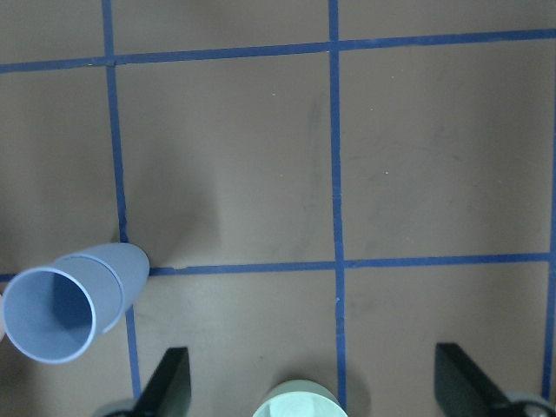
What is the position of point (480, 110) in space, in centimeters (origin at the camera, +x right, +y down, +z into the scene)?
(21.2, -10.3, 42.5)

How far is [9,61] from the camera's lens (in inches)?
17.24

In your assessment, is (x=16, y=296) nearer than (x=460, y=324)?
Yes

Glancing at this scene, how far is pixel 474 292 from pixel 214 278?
293 mm

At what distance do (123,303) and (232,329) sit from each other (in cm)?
14.5

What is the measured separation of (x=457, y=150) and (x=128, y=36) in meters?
0.372

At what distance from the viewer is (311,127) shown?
0.435m

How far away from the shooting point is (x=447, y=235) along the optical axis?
0.444 meters

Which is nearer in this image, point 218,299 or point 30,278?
point 30,278

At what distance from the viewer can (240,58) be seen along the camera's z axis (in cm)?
42.8

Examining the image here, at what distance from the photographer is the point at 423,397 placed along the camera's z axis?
1.544 ft

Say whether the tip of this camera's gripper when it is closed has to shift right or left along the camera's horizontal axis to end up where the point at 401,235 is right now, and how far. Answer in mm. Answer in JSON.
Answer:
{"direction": "right", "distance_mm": 123}

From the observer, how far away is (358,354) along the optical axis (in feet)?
1.531

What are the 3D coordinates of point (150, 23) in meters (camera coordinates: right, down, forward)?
(-0.137, -0.196, 0.427)

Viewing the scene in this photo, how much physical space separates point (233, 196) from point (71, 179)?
183 mm

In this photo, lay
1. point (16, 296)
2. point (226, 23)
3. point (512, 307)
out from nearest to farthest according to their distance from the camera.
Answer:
point (16, 296) → point (226, 23) → point (512, 307)

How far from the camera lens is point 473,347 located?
1.509 feet

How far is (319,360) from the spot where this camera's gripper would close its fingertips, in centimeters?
33.4

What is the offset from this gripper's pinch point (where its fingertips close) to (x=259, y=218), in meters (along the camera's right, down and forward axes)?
(-0.035, -0.047, 0.290)

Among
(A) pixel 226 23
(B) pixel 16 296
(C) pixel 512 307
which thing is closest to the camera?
(B) pixel 16 296

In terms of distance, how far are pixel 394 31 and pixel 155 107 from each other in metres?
0.266

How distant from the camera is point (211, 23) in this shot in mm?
425

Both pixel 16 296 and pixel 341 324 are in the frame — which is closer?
pixel 16 296

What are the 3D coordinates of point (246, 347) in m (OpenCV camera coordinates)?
(-0.039, 0.161, 0.471)

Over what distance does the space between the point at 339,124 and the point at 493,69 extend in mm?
169

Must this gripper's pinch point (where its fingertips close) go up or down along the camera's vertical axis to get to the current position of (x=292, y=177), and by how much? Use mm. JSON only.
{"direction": "up", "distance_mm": 92}

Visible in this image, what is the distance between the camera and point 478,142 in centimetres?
43.0
